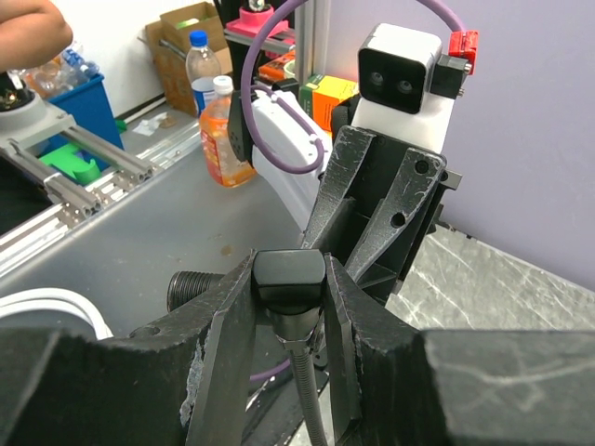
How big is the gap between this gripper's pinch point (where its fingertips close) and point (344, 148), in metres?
0.098

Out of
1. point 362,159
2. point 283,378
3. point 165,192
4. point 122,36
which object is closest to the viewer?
point 362,159

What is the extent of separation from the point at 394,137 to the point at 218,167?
498 millimetres

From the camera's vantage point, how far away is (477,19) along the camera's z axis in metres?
0.495

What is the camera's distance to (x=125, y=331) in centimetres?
51.0

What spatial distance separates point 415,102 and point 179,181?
60.8cm

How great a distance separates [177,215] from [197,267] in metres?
0.132

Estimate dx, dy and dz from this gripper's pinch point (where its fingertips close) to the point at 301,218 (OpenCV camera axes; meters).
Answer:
(0.001, -0.022, 0.340)

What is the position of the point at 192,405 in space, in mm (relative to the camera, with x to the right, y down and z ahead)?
(-20, 32, 63)

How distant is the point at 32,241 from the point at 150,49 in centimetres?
208.6

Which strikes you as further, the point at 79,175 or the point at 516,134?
the point at 79,175

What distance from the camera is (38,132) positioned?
2.525ft

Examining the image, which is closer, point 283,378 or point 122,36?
point 283,378

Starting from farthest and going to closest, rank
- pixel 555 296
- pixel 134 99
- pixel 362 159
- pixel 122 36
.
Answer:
pixel 134 99 → pixel 122 36 → pixel 555 296 → pixel 362 159

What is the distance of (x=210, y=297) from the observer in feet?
0.330

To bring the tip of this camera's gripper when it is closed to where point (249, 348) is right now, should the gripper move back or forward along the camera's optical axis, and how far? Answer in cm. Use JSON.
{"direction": "back", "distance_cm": 3.1}

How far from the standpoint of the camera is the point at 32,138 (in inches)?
30.12

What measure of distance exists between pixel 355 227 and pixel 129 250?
51.2 cm

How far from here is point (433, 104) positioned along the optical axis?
0.220 metres

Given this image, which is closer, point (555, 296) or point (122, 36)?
point (555, 296)

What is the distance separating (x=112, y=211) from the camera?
676 mm

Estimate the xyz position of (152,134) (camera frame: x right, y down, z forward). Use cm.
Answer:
(-96.5, -55.0, 230.0)

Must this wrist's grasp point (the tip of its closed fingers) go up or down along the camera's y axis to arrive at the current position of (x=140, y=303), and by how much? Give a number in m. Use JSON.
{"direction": "down", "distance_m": 0.104}

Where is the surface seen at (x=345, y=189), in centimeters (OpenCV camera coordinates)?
(2.4, -1.9, 21.3)

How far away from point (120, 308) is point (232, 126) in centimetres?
31.4

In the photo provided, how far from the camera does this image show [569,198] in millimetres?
551

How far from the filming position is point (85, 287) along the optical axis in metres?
0.560
